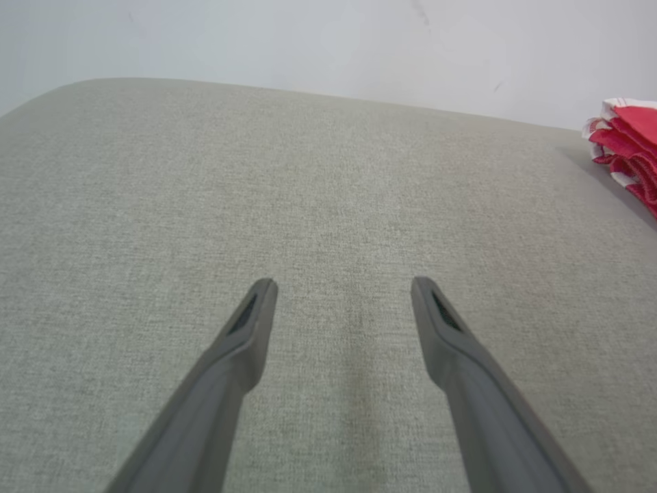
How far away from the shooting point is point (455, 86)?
22.46 inches

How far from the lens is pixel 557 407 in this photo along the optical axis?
0.142m

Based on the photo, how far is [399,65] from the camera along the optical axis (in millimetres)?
549

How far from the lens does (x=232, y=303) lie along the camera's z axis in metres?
0.160

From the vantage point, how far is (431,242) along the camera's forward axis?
201 mm

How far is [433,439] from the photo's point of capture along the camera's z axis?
12.9 centimetres

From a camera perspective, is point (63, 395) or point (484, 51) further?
point (484, 51)

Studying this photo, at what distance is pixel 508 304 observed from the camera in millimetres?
175

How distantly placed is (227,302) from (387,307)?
78mm

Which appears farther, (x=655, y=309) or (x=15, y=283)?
(x=655, y=309)

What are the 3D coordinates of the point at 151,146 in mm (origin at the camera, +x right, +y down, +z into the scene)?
(-132, -74, 253)

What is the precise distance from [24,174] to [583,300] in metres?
0.361

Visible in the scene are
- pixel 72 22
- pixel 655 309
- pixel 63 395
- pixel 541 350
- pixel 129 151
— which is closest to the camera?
pixel 63 395

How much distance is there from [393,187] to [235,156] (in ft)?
0.383

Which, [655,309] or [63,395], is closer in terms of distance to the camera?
[63,395]

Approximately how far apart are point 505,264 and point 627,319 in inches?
2.85

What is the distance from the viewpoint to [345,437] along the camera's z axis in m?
0.128

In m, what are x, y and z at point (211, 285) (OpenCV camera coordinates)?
(-0.058, 0.019, 0.166)

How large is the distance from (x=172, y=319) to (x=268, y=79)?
51.3 centimetres

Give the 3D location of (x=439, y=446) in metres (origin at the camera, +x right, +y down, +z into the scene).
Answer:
(0.044, 0.080, 0.128)

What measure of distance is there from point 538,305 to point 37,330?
24.5cm

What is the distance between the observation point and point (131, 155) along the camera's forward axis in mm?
243

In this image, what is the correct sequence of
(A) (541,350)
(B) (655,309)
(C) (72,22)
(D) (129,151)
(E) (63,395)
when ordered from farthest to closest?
(C) (72,22) → (D) (129,151) → (B) (655,309) → (A) (541,350) → (E) (63,395)
